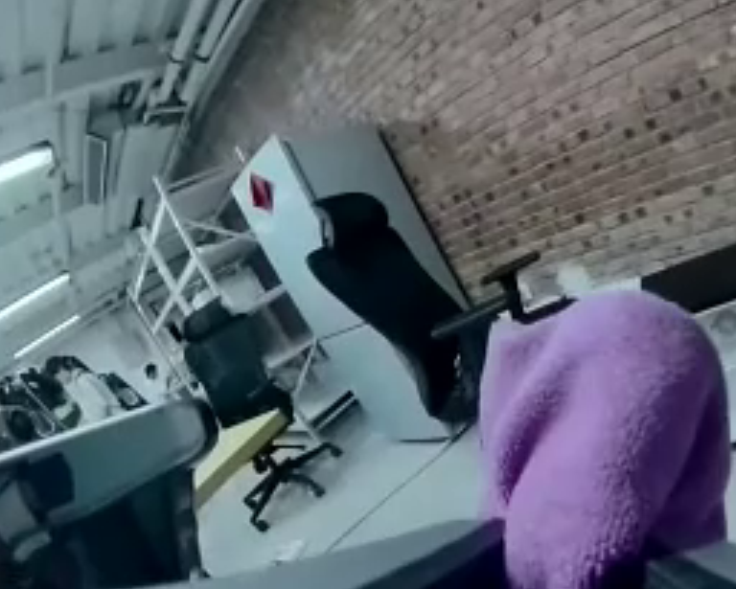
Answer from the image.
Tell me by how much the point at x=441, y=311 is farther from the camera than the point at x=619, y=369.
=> 1.39 m
